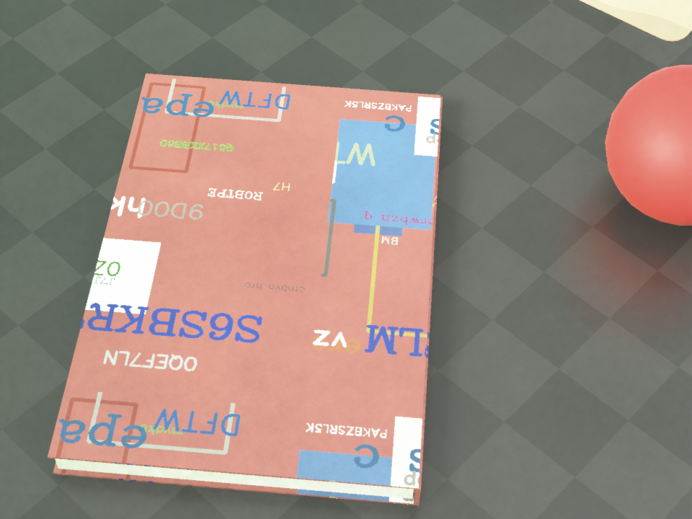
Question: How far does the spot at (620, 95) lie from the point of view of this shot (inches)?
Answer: About 24.0 inches.

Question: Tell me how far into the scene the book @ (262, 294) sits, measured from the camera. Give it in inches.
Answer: That's 20.4 inches.

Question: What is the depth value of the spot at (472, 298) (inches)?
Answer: 21.1 inches.

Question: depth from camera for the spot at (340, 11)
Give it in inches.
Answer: Somewhere near 25.3 inches.

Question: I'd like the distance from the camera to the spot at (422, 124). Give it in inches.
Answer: Roughly 22.8 inches from the viewpoint.

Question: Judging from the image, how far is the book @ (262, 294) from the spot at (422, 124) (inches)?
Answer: My estimate is 4.6 inches.

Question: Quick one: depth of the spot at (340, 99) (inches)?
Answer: Around 23.1 inches.

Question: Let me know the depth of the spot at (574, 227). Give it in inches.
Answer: It's about 22.1 inches away.

